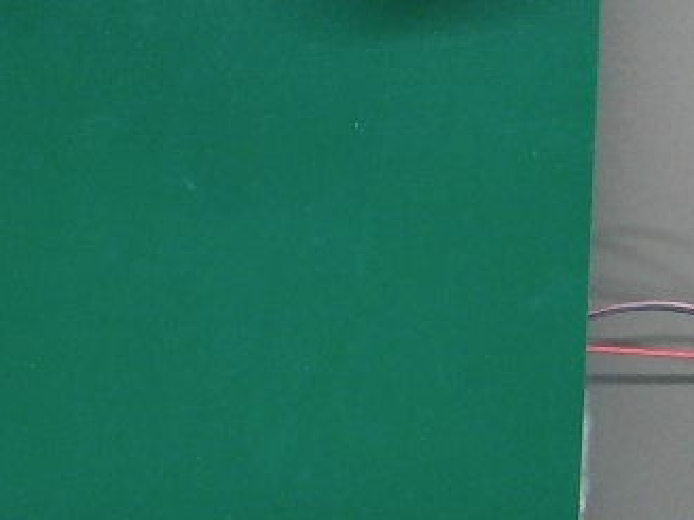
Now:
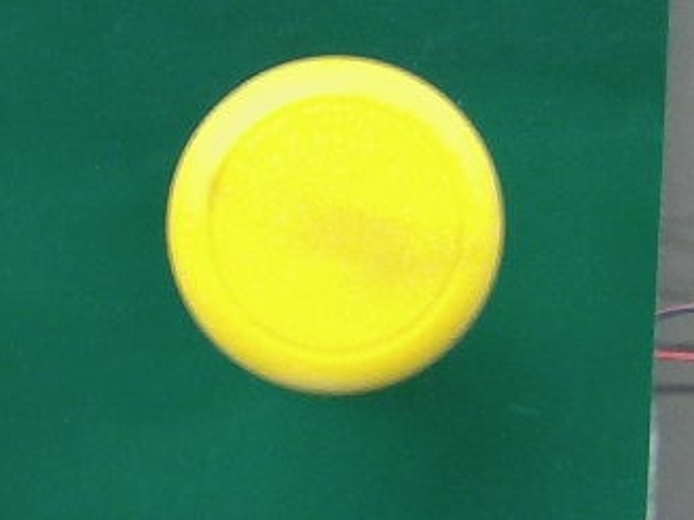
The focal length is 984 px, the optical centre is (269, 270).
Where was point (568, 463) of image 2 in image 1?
[511, 445]
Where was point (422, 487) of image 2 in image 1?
[386, 466]
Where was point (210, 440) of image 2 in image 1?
[203, 428]
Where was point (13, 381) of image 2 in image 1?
[31, 378]
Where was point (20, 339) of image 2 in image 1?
[36, 341]
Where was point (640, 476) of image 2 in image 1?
[572, 456]
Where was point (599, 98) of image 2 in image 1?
[537, 132]
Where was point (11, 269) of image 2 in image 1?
[29, 280]
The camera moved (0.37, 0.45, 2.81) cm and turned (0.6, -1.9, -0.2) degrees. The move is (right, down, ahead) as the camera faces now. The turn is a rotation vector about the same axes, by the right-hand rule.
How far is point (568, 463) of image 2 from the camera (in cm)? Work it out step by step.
In image 1: (511, 445)
Lens distortion: small
Corrected for the turn = (511, 445) rotated by (-0.6, 1.9, 0.2) degrees = (546, 458)
Shift in x = 546 − 568 = -22 px
Pixels from centre = 546 − 269 = 277 px
Depth = (focal length × move right − pixels from centre × move ahead) ÷ shift = (984 × 0.37 − 277 × 2.81) ÷ (-22) = (364.08 − 778.37) ÷ (-22) = -414.29 ÷ (-22) = 18.8 cm
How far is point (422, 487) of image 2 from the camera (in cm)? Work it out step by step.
In image 1: (386, 466)
Lens distortion: small
Corrected for the turn = (386, 466) rotated by (-0.6, 1.9, 0.2) degrees = (419, 478)
Shift in y = 478 − 487 = -9 px, too small to triangulate
Depth by eye ≈ 18.5 cm
